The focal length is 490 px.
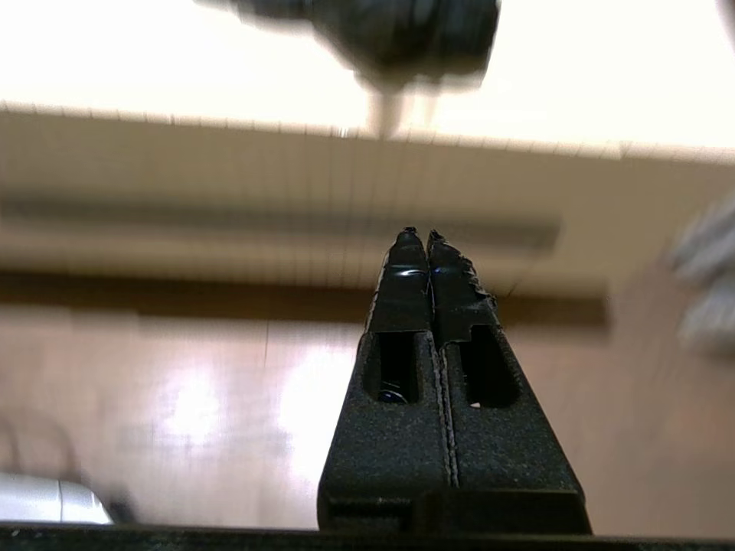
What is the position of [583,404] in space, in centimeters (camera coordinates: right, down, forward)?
(32.8, 19.6, 74.3)

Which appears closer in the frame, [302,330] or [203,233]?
[203,233]

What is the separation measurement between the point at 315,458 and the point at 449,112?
1.633 ft

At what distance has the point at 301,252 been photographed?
60.3cm

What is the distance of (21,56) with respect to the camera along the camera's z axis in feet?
1.25

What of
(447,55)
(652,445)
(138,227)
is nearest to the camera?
(447,55)

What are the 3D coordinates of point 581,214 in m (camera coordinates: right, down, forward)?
(0.220, -0.062, 0.504)

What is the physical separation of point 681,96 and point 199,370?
0.67 metres

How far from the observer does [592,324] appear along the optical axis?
0.80 meters

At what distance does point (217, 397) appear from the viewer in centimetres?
71.0

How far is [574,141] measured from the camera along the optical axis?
0.41 meters

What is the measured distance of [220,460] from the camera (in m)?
0.67

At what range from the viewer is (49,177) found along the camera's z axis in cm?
46.7

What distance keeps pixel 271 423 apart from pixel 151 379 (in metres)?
0.18

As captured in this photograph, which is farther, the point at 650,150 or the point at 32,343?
the point at 32,343

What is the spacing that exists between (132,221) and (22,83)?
0.19m

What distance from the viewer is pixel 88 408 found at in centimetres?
69.5

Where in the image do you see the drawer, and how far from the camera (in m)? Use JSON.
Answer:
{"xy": [268, 210], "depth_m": 0.514}
